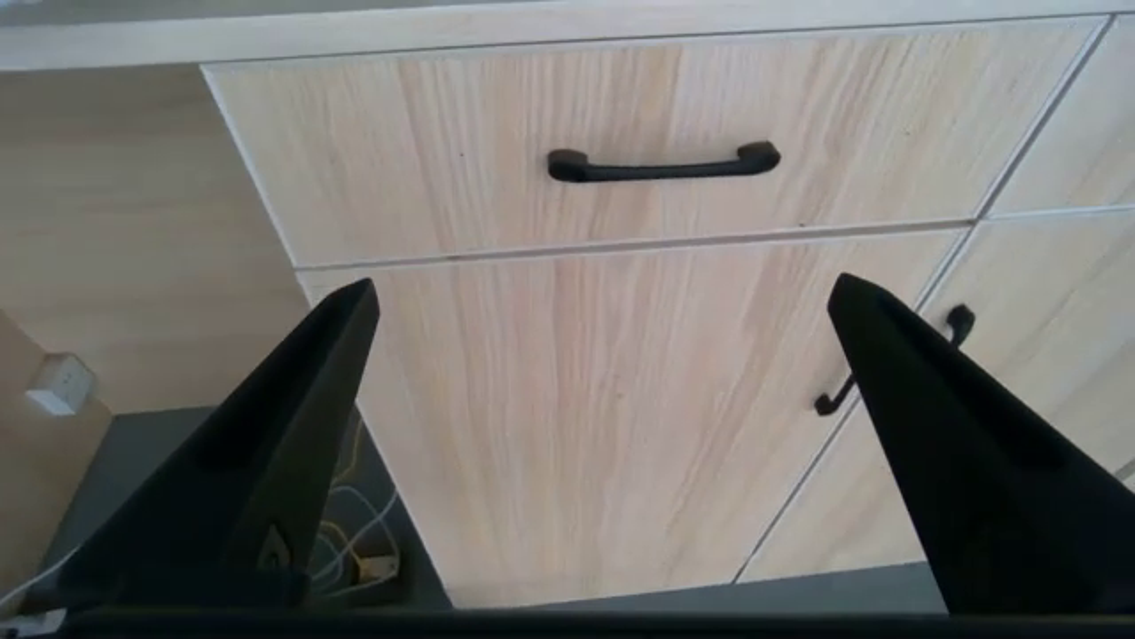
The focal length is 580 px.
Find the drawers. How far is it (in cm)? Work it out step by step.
Position in the image: (444, 180)
Edge pixels: (254, 165), (1031, 117)
Size in the image = √((1031 − 254)² + (165 − 117)²) = 778 px
Real size ≈ 46.4 cm
Distance = focal length × real size ÷ size in the image = 580 × 46.4 ÷ 778 = 34.6 cm
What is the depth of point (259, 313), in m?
0.96
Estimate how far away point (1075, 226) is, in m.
0.43
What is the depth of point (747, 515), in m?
0.79
